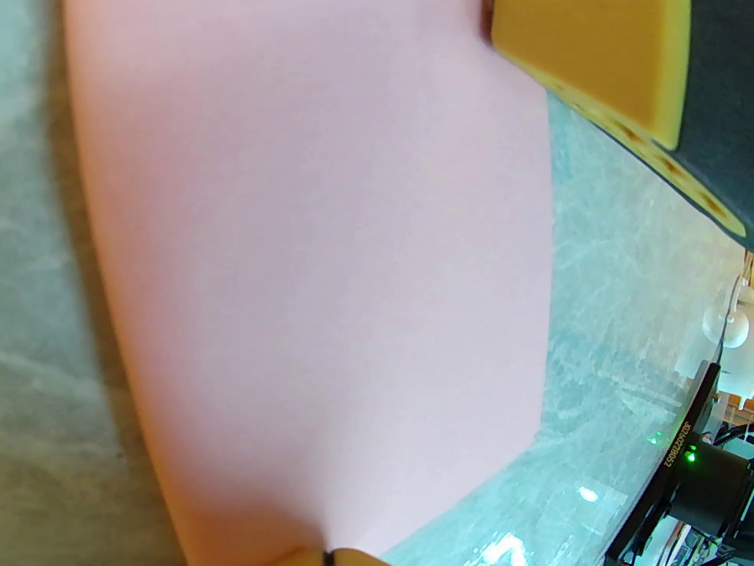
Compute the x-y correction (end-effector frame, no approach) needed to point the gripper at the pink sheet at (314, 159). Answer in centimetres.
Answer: 0.6 cm to the right, 6.9 cm up
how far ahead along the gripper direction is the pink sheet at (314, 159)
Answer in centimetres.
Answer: About 0.8 cm
